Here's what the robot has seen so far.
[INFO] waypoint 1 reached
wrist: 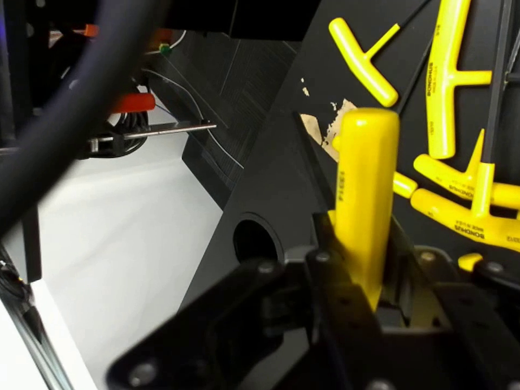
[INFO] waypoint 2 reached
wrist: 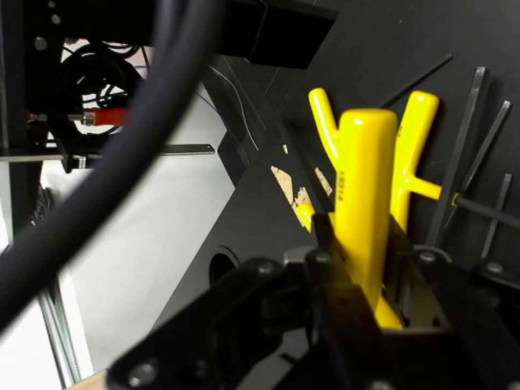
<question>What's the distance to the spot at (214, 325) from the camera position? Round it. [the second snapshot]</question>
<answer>Roughly 4 inches from the viewpoint.</answer>
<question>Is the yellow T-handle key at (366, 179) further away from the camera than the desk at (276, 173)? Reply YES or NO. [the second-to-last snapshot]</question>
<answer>NO.</answer>
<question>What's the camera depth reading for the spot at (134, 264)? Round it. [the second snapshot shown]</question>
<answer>52 inches or so.</answer>
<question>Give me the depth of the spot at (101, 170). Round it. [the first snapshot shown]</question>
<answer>It's roughly 60 inches from the lens.</answer>
